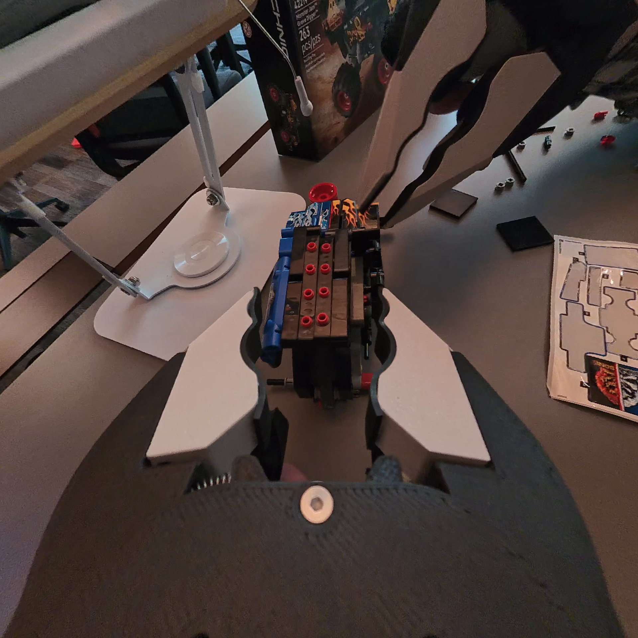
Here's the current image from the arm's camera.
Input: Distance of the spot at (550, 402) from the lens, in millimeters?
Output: 170 mm, roughly.
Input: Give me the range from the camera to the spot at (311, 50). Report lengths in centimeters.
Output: The camera is 26.2 cm from the spot at (311, 50).
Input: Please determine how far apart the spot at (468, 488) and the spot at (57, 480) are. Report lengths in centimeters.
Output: Close to 28.7 cm.
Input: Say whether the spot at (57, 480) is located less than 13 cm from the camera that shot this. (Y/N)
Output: N
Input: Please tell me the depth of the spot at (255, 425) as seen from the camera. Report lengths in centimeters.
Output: Maybe 7.1 cm.
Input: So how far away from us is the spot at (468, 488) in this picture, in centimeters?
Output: Approximately 5.5 cm.
